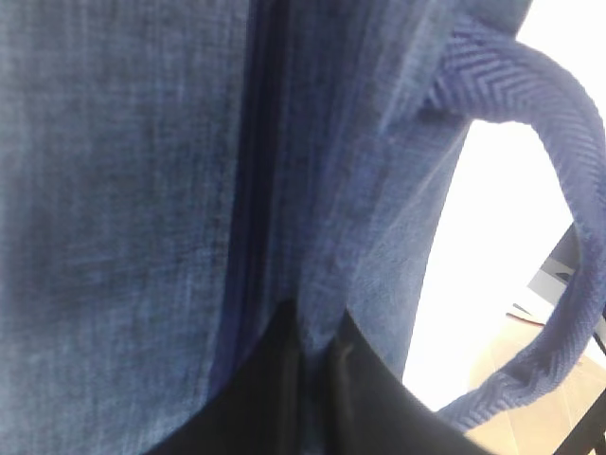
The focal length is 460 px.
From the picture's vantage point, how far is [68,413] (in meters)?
0.10

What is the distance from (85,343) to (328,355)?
2.01 inches

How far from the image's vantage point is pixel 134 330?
104mm

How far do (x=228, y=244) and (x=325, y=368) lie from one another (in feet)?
0.12

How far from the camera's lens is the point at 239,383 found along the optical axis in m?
0.08

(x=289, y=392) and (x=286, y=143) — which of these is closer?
(x=289, y=392)

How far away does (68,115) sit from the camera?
0.08m

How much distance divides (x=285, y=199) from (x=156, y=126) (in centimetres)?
3.2

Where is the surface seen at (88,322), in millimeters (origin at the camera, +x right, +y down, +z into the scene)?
(-44, 23, 97)

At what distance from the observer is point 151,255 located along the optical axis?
0.326 ft

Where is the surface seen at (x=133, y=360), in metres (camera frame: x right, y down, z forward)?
(-0.039, 0.034, 0.107)

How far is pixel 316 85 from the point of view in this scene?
9.5cm

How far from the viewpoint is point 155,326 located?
107 mm

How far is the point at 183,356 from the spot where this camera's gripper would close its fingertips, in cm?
3.3

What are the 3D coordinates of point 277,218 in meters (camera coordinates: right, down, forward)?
(-0.006, 0.001, 0.106)

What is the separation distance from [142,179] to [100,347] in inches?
1.53

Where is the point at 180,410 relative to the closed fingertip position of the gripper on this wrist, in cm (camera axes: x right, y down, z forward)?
(-3.5, 1.6, 0.2)

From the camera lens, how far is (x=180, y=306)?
0.356 feet

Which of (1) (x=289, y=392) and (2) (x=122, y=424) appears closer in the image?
(1) (x=289, y=392)

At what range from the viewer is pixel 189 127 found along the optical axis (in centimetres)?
9.2

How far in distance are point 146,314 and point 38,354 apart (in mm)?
21

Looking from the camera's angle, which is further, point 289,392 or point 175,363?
point 175,363
